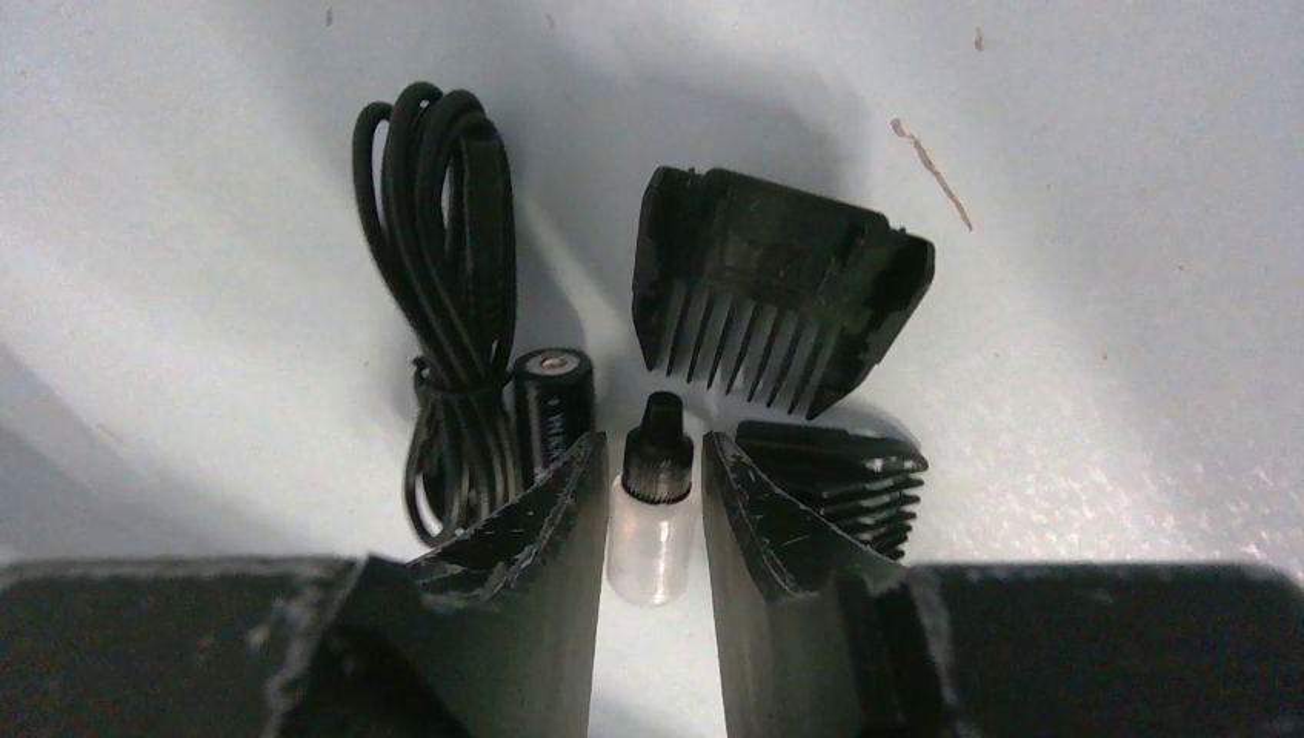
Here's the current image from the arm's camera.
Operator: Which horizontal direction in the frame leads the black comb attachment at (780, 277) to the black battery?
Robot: left
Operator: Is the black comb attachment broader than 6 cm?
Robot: nope
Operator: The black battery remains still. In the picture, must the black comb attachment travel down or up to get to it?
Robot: down
